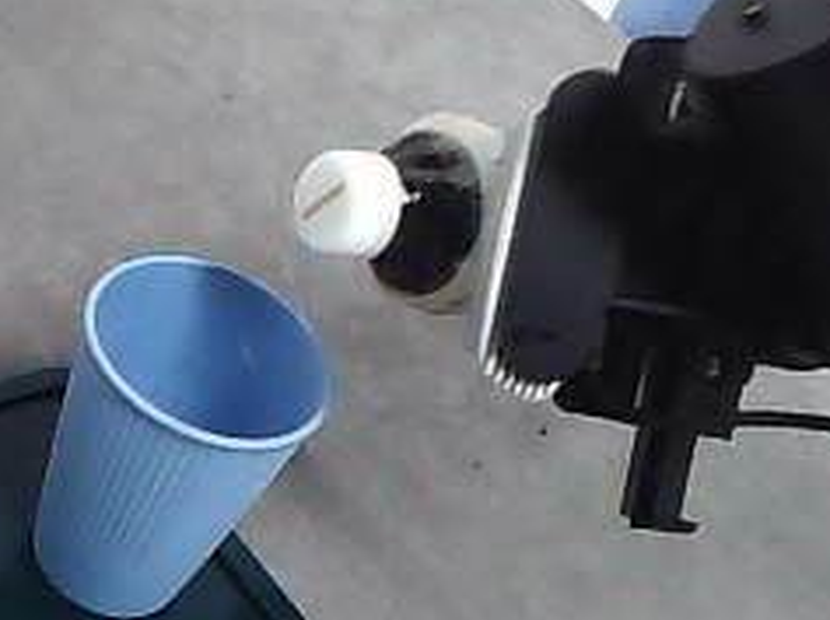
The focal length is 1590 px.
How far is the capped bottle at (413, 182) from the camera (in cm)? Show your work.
Real span ≈ 5.0 cm
Opposite edges: (370, 268), (449, 112)
Span in the image = √((449 - 370)² + (268 - 112)²) = 175 px
Distance from the camera = focal length × real span / span in the image = 1590 × 5.0 / 175 = 45.4 cm
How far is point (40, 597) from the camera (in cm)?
54.1
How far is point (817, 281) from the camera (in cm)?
37.7
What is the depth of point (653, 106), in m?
0.39
